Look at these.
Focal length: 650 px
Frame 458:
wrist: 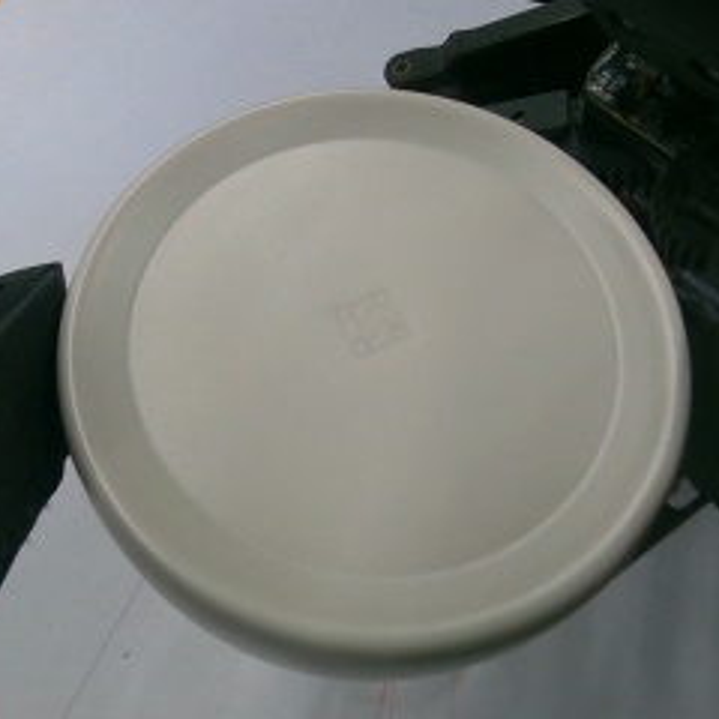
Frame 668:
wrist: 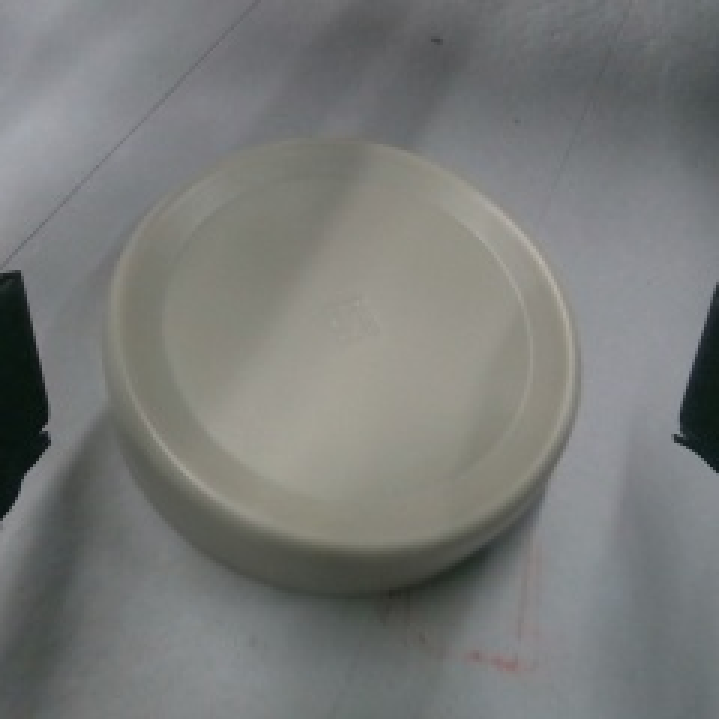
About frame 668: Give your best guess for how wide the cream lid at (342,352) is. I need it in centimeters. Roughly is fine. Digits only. 8
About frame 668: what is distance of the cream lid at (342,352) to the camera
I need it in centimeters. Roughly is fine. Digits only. 11
